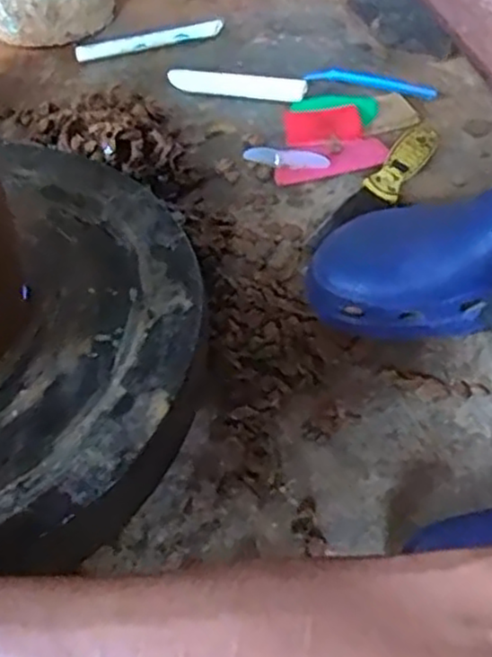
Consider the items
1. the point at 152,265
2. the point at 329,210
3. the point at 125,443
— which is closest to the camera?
the point at 125,443

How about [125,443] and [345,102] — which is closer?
[125,443]

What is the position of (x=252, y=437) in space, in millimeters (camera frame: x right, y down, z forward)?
(4, 70, 468)

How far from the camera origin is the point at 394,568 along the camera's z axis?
0.205m

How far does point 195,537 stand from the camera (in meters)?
0.423

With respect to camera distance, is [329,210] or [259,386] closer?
[259,386]

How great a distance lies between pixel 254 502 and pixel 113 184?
0.758 feet

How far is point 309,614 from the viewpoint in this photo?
196mm

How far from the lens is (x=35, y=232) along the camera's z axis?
0.462m

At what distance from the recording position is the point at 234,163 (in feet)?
2.152

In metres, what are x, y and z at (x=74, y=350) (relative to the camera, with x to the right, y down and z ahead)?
(-0.096, 0.012, 0.395)

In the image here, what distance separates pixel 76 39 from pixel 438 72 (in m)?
0.413

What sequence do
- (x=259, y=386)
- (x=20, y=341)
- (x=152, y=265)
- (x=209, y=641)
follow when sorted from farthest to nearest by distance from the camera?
(x=259, y=386) > (x=152, y=265) > (x=20, y=341) > (x=209, y=641)

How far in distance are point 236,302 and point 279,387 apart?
0.254 ft

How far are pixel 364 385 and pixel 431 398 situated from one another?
0.144 feet

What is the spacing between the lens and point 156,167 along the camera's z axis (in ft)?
2.039

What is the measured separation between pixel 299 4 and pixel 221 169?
357 mm

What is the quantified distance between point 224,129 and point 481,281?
12.37 inches

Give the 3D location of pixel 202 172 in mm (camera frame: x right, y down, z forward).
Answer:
(-40, -144, 647)

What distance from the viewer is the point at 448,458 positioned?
0.459m

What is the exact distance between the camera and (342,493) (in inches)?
17.48

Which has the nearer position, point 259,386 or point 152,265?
point 152,265

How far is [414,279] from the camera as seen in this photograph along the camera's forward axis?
493 millimetres
